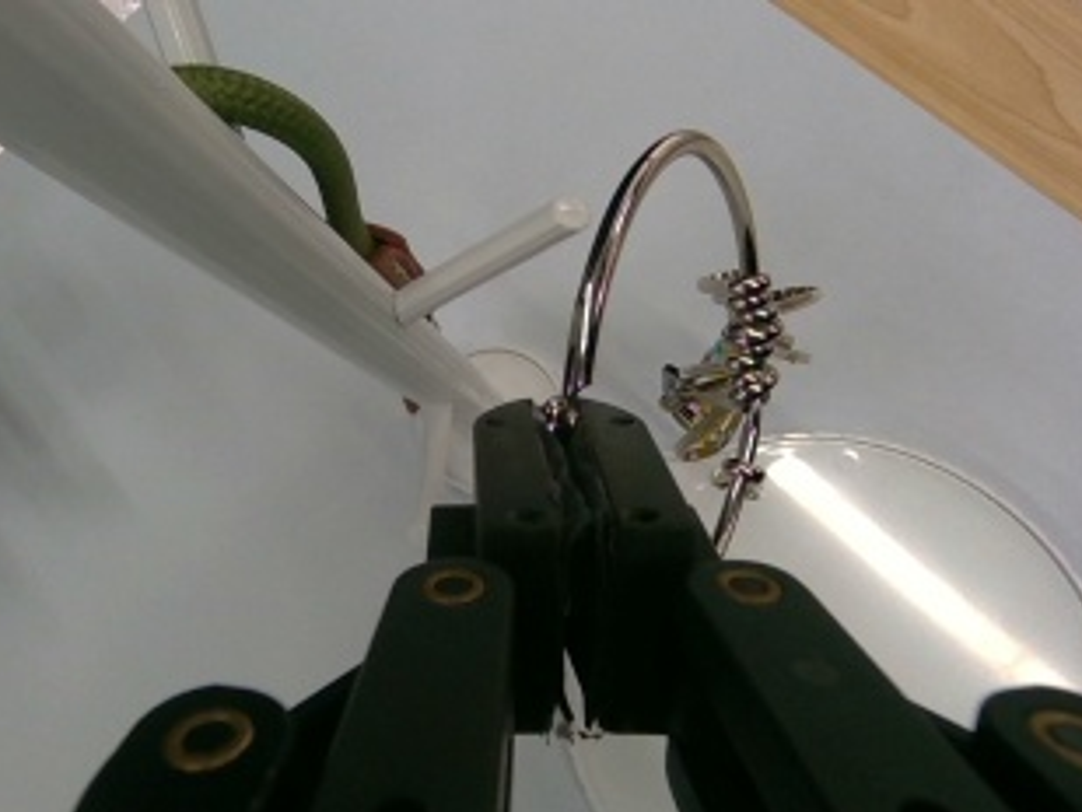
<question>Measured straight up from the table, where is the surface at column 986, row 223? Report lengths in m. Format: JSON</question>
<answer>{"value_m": 0.000}</answer>
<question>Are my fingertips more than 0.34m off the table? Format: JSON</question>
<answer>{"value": false}</answer>
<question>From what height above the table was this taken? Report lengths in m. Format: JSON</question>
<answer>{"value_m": 0.288}</answer>
